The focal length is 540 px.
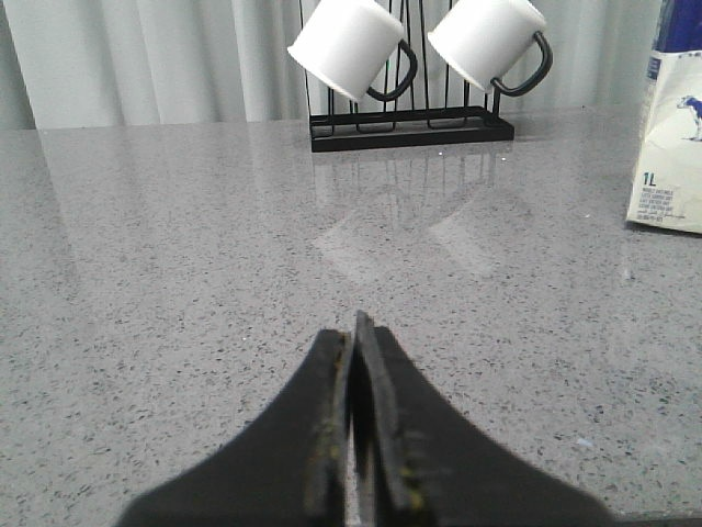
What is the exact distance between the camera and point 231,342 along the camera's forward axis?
0.268 m

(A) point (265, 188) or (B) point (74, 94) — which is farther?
(B) point (74, 94)

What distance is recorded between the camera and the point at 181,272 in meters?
0.339

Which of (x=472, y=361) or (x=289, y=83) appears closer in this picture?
(x=472, y=361)

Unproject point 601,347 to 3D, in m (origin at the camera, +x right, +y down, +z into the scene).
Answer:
(0.115, 0.050, 0.250)

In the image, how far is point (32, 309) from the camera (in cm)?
30.7

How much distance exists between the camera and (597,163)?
505 mm

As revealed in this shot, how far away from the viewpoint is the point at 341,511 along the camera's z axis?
6.9cm

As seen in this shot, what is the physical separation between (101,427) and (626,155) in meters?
0.500

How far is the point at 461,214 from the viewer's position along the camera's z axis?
0.406 m

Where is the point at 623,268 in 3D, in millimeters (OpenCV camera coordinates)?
(159, 17, 318)

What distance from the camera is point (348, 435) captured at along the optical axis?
8.4 cm

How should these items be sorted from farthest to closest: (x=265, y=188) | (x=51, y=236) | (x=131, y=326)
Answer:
(x=265, y=188), (x=51, y=236), (x=131, y=326)

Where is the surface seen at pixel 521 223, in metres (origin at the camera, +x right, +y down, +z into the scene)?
(0.121, -0.011, 0.386)

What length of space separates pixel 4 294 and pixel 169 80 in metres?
0.479

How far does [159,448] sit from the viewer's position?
207 mm

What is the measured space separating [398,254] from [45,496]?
226mm

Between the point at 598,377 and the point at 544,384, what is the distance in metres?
0.024

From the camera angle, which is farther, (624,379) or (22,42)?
(22,42)

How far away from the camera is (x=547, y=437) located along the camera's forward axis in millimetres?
202

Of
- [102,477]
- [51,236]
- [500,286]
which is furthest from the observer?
[51,236]

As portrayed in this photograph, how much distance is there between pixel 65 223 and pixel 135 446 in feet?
0.909

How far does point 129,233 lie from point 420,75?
458 millimetres
